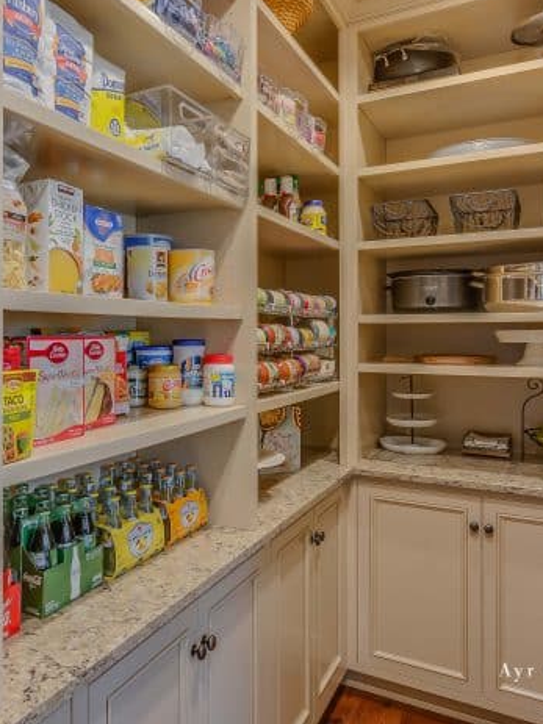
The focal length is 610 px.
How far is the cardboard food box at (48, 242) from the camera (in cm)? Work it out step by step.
Opposite edges: (52, 179), (52, 292)
Real size ≈ 21.6 cm
Size in pixels = 292 - 179 = 113 px
Distance = focal length * real size / size in pixels = 610 * 21.6 / 113 = 116.6 cm
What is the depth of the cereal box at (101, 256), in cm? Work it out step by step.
Opposite edges: (104, 207), (103, 296)
Real size ≈ 19.1 cm
Size in pixels = sqrt((104 - 103)^2 + (296 - 207)^2) = 89 px
Distance = focal length * real size / size in pixels = 610 * 19.1 / 89 = 130.9 cm
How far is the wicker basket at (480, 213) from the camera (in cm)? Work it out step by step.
Opposite edges: (450, 213), (520, 206)
Real size ≈ 26.7 cm
Size in pixels = sqrt((520 - 450)^2 + (213 - 206)^2) = 70 px
Distance = focal length * real size / size in pixels = 610 * 26.7 / 70 = 232.7 cm
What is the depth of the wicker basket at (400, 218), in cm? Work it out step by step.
Opposite edges: (370, 221), (438, 216)
Real size ≈ 27.7 cm
Size in pixels = sqrt((438 - 370)^2 + (221 - 216)^2) = 68 px
Distance = focal length * real size / size in pixels = 610 * 27.7 / 68 = 248.5 cm
